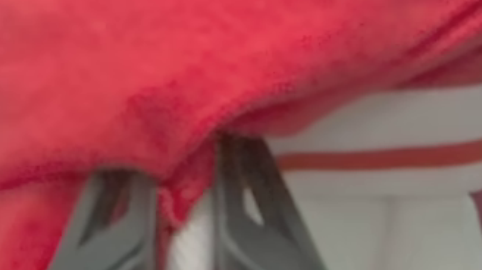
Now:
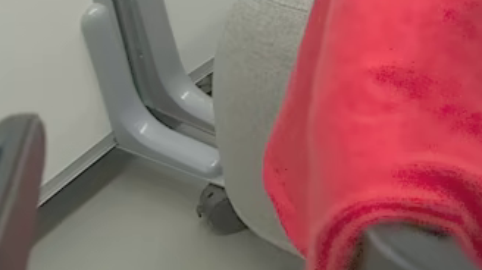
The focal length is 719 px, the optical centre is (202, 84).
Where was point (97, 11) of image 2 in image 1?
hidden
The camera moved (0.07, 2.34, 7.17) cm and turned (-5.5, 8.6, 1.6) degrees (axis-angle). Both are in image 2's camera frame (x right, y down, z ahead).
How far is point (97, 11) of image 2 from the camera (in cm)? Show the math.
Same point in image 1: hidden, so can't triangulate
Estimated depth: about 78.9 cm
